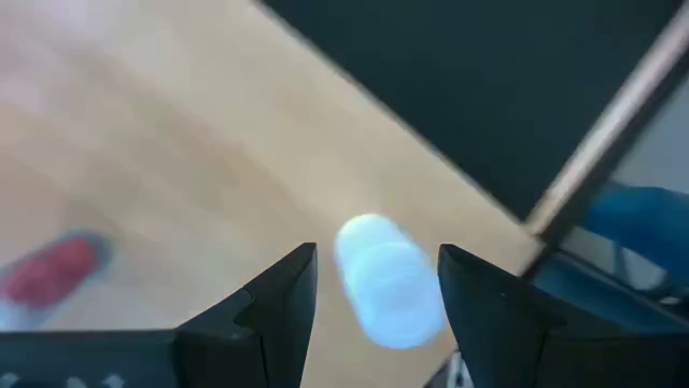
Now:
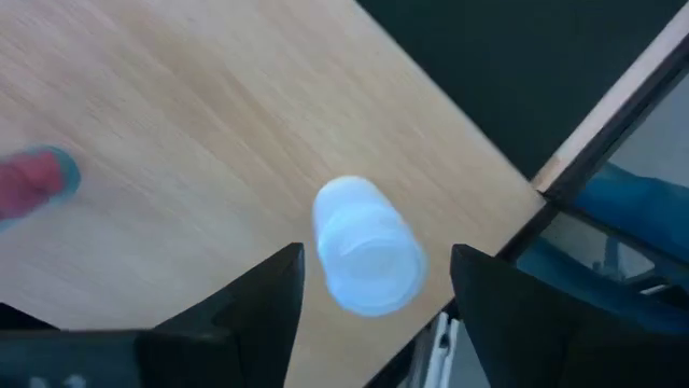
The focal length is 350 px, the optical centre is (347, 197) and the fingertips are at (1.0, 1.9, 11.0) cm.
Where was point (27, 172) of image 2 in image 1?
[61, 257]
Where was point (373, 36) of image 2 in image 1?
[365, 108]
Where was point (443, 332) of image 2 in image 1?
[456, 371]
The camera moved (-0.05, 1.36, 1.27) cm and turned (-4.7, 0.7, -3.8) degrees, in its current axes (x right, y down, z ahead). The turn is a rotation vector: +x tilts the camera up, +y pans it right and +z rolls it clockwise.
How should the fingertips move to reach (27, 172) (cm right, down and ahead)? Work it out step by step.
Match in image 1: (61, 257)
Lens distortion: small
Corrected for the turn = (61, 257) rotated by (4.7, -0.7, 3.8) degrees = (54, 209)
Parallax in y = 209 − 172 = 37 px
Pixels from centre = 209 − 197 = 12 px
Depth = (focal length × move down − pixels from centre × move ahead) ÷ parallax = (350 × 1.36 − 12 × 1.27) ÷ 37 = (476 − 15.24) ÷ 37 = 460.76 ÷ 37 = 12.5 cm
Right of the camera ≈ -11.6 cm
Down from the camera ≈ -0.9 cm
Offset = (right, down, depth) − fingertips = (-11.6, -0.9, 12.5) − (1.0, 1.9, 11.0) = (-12.6, -2.8, 1.5) cm
Is that point where the fingertips would close? no
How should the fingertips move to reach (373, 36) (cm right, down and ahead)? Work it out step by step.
Match in image 1: (365, 108)
Lens distortion: small
Corrected for the turn = (365, 108) rotated by (4.7, -0.7, 3.8) degrees = (368, 78)
Parallax in y = 78 − 36 = 42 px
Pixels from centre = 78 − 197 = -119 px
Depth = (focal length × move down − pixels from centre × move ahead) ÷ parallax = (350 × 1.36 − (-119) × 1.27) ÷ 42 = (476 − (-151.13)) ÷ 42 = 627.13 ÷ 42 = 14.9 cm
Right of the camera = (x − centre x) × depth ÷ focal length = (373 − 347) × 14.9 ÷ 350 = 1.1 cm
Down from the camera = (y − centre y) × depth ÷ focal length = (36 − 197) × 14.9 ÷ 350 = -6.9 cm
Offset = (right, down, depth) − fingertips = (1.1, -6.9, 14.9) − (1.0, 1.9, 11.0) = (0.1, -8.8, 3.9) cm
Is that point where the fingertips would close? no
